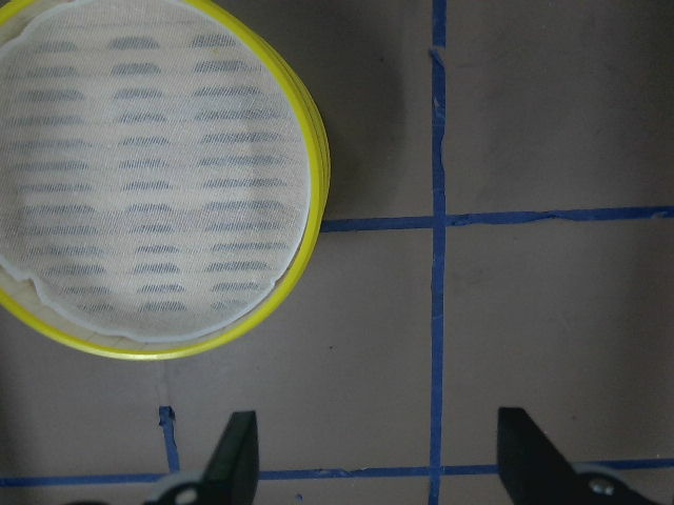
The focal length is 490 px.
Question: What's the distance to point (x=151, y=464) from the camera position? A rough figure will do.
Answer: 46 cm.

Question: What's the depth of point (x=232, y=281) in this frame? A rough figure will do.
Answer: 32 cm.

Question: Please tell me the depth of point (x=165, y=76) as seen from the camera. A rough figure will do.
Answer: 29 cm.

